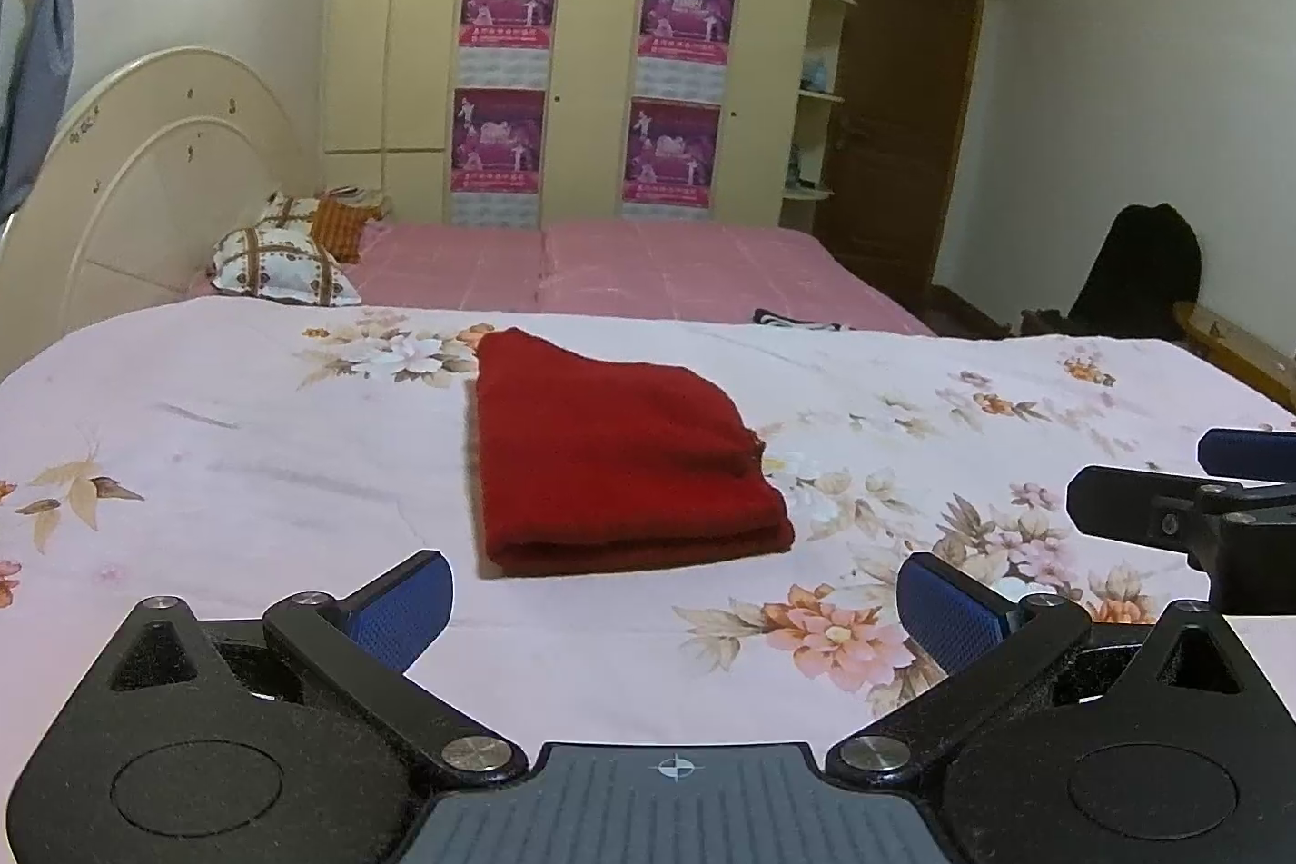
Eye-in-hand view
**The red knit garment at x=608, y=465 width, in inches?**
8.4in wide.

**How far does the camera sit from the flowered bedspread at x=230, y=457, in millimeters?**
Estimated at 483mm.

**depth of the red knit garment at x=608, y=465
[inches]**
Roughly 18.6in from the viewpoint.

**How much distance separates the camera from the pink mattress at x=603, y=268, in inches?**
Maybe 71.6in.

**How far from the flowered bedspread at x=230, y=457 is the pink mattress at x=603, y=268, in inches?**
Around 55.3in.

